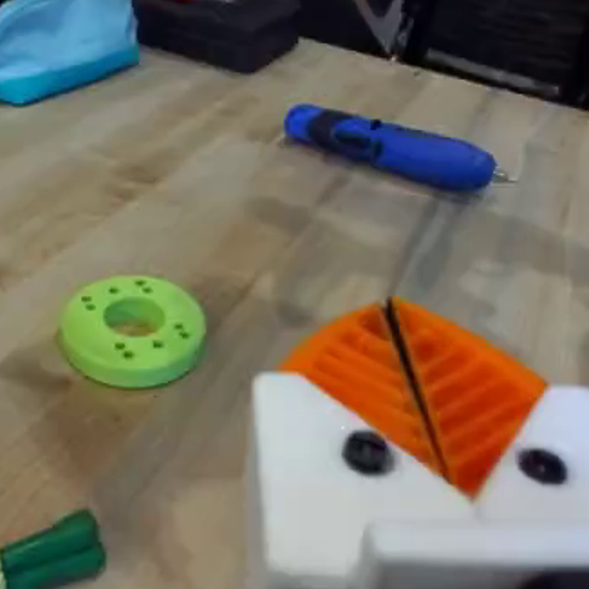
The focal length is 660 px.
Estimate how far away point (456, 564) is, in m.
0.083
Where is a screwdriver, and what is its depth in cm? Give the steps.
Location: (389, 145)
Endpoints: (285, 124), (494, 175)
Size in pixels = √((494 - 285)² + (175 - 124)²) = 215 px
True size ≈ 20.3 cm
Depth = focal length × true size / size in pixels = 660 × 20.3 / 215 = 62.3 cm
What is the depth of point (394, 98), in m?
0.809
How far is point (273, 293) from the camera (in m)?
0.469
